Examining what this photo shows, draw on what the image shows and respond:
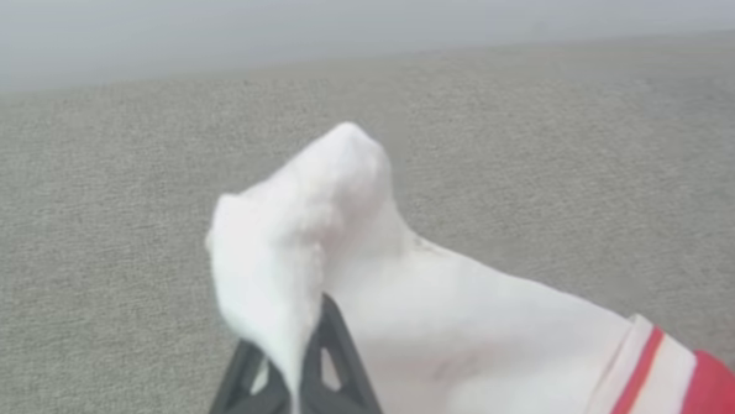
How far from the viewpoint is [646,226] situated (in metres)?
0.297

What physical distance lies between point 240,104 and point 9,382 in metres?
0.194

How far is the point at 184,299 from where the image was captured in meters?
0.239

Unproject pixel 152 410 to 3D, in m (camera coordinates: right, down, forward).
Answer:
(-0.077, 0.073, 0.205)

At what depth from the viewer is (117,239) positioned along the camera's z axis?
10.22 inches

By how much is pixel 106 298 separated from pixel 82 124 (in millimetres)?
130

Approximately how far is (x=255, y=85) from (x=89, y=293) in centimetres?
17.2

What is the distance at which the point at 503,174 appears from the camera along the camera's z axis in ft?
1.029

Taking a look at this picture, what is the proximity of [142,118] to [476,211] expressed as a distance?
18.7 cm

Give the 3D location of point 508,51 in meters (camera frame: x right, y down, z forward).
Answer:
(0.093, -0.104, 0.425)

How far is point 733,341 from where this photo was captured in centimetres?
25.3

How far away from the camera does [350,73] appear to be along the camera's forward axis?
38.0cm

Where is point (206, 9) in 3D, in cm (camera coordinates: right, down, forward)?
(-13.4, -16.4, 50.8)

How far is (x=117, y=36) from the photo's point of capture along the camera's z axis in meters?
0.500

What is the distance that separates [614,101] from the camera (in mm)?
378

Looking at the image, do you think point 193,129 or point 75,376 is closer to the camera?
point 75,376

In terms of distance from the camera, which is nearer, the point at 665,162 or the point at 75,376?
the point at 75,376

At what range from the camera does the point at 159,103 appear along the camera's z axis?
1.128ft

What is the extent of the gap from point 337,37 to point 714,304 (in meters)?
0.398

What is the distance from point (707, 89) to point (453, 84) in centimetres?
16.2
